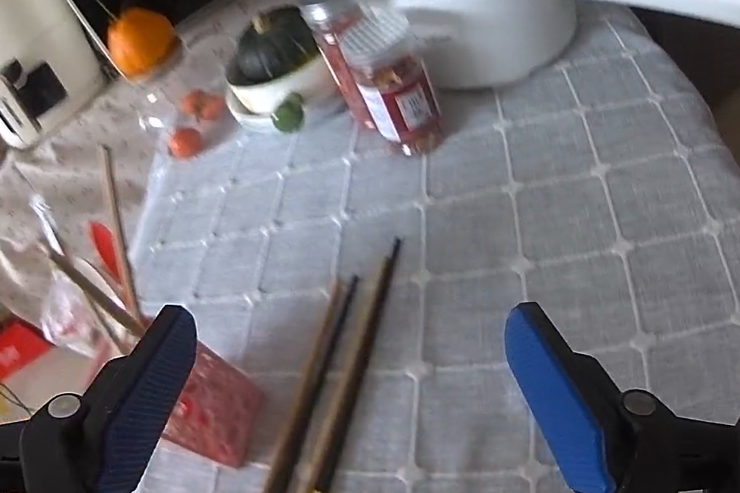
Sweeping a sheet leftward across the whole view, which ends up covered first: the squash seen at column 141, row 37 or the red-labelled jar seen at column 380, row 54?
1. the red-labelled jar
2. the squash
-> 1
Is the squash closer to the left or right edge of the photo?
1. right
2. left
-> 2
